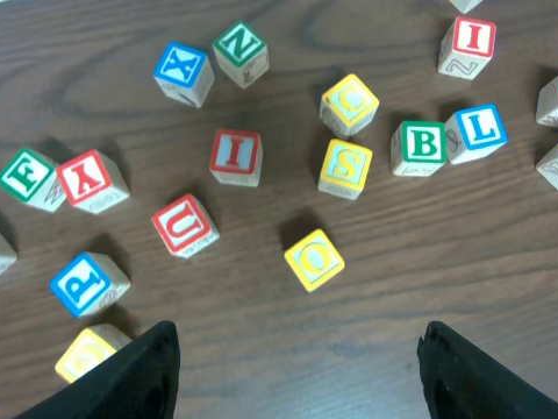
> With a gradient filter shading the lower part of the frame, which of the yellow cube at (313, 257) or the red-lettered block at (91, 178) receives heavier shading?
the yellow cube
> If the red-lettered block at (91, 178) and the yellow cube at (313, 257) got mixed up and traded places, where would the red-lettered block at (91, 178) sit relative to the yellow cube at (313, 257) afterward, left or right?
right
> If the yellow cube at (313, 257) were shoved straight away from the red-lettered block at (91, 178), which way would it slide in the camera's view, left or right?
right
